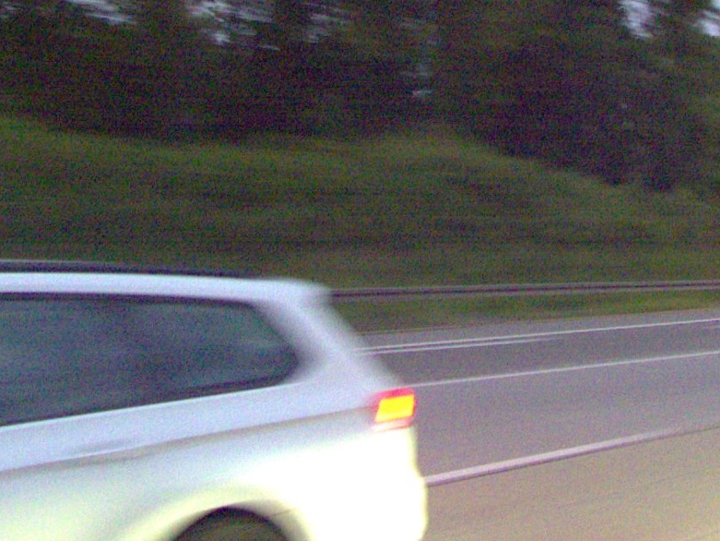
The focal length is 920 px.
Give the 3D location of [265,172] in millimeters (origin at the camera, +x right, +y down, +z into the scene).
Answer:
(-2459, -2547, 24943)

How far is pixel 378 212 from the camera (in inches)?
1051

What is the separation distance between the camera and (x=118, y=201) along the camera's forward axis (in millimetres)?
22191

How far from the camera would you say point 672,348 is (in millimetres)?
14918

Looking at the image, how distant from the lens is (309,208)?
2555 centimetres

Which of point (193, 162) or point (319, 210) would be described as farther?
point (319, 210)

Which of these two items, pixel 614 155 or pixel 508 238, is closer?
pixel 508 238

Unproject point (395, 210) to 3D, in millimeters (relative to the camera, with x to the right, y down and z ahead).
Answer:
(1068, -1703, 26875)

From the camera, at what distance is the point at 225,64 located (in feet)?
127

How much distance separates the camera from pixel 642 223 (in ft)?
116

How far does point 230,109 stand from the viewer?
127 ft

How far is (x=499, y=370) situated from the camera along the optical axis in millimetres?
12120

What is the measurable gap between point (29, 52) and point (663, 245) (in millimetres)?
24150

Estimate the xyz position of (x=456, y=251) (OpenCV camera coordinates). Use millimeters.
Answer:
(3023, -567, 27974)

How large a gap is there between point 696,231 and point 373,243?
756 inches

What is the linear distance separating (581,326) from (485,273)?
661cm

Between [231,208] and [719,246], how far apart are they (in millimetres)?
24749

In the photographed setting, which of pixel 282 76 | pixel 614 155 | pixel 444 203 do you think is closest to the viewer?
pixel 444 203

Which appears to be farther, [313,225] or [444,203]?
[444,203]

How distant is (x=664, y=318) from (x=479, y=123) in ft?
63.6

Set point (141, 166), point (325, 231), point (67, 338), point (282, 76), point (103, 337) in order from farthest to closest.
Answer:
point (282, 76) → point (325, 231) → point (141, 166) → point (103, 337) → point (67, 338)

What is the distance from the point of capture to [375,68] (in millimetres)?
34941

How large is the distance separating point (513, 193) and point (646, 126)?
2349cm
